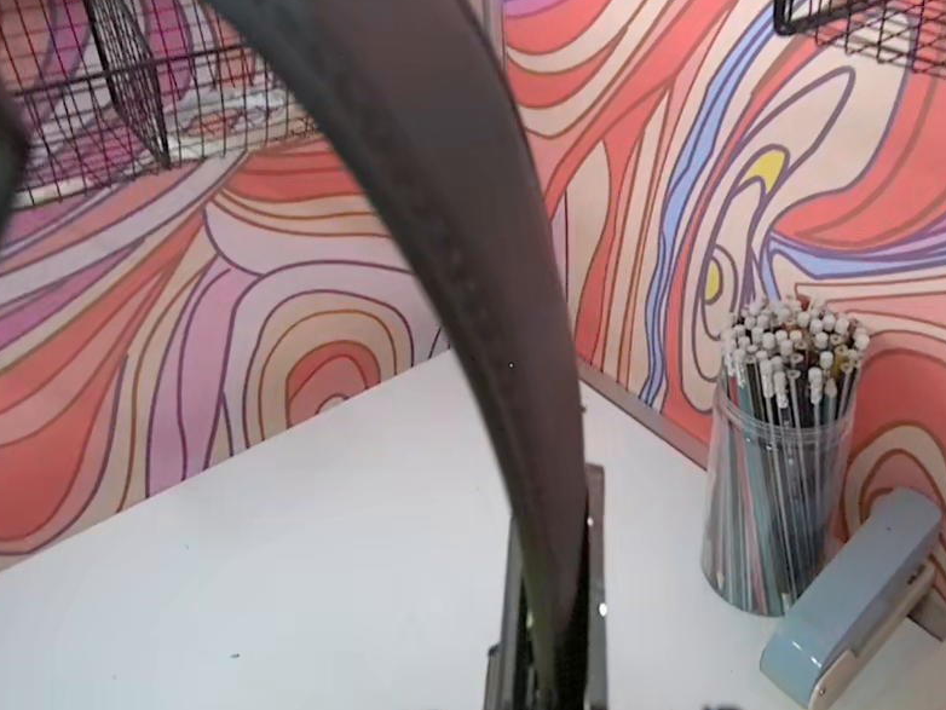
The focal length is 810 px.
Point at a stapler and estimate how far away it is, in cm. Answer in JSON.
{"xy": [870, 587], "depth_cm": 49.4}
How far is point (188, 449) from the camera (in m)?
0.703
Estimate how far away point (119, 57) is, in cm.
54.9
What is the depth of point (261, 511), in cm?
62.4
